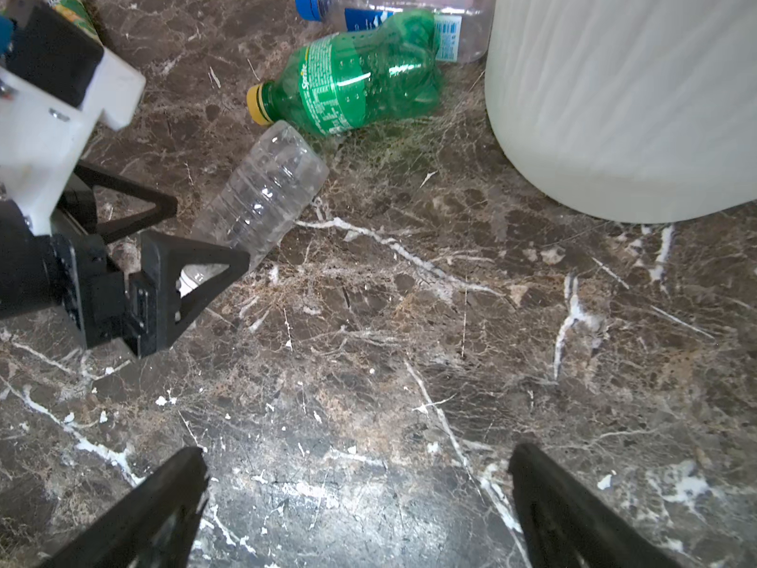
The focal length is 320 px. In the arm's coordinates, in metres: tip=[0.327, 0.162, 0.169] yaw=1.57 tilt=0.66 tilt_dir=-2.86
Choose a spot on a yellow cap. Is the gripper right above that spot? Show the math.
Yellow cap: pixel (255, 101)
Spot straight below the gripper: (398, 385)
Gap right in the picture ~ -0.112 m
Gap up in the picture ~ 0.221 m
Picture right, in the arm's axes = (cos(yaw), sin(yaw)) = (cos(1.57), sin(1.57)) = (0.001, 1.000)
Picture up, in the arm's axes = (-sin(yaw), cos(yaw)) = (-1.000, 0.001)
Move = gap right * picture right + gap up * picture up = -0.112 * (0.001, 1.000) + 0.221 * (-1.000, 0.001) = (-0.221, -0.112) m
Target = tip + move = (0.327, 0.162) + (-0.221, -0.112) = (0.106, 0.050) m
Distance to move = sqrt((-0.221)**2 + (-0.112)**2) = 0.248 m
Lined up (within 0.02 m)? 0.248 >= 0.02, so no
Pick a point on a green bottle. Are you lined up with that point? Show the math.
Green bottle: pixel (356, 79)
Spot straight below the gripper: (398, 385)
Gap right in the picture ~ -0.019 m
Gap up in the picture ~ 0.202 m
Picture right, in the arm's axes = (cos(yaw), sin(yaw)) = (cos(1.57), sin(1.57)) = (0.001, 1.000)
Picture up, in the arm's axes = (-sin(yaw), cos(yaw)) = (-1.000, 0.001)
Move = gap right * picture right + gap up * picture up = -0.019 * (0.001, 1.000) + 0.202 * (-1.000, 0.001) = (-0.202, -0.019) m
Target = tip + move = (0.327, 0.162) + (-0.202, -0.019) = (0.125, 0.143) m
Distance to move = sqrt((-0.202)**2 + (-0.019)**2) = 0.203 m
Lined up (within 0.02 m)? 0.203 >= 0.02, so no
